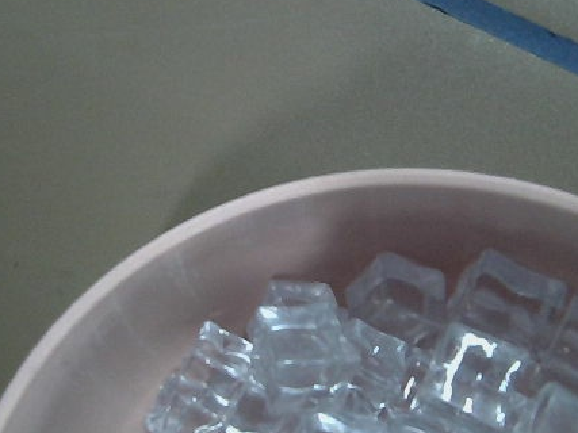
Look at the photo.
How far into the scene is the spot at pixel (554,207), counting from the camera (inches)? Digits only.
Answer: 5.1
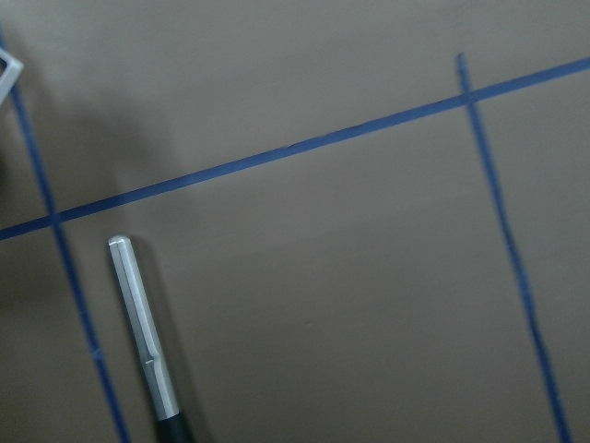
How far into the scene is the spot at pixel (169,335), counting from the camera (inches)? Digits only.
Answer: 15.8
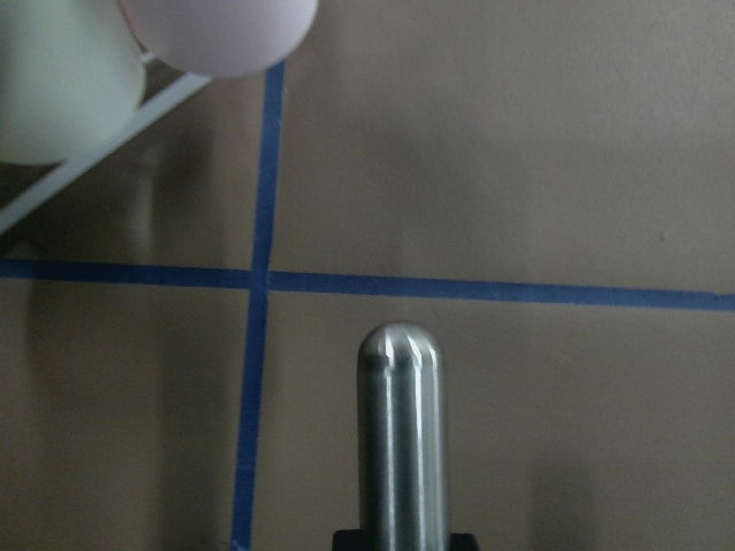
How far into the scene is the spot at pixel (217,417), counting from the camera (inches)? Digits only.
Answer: 10.4
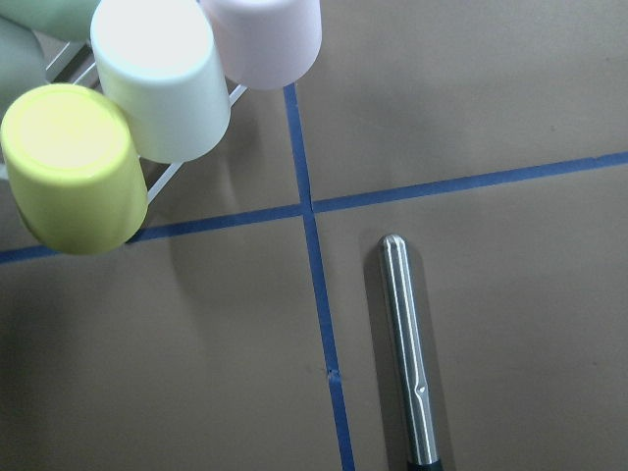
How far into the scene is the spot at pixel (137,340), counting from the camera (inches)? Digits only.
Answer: 14.3
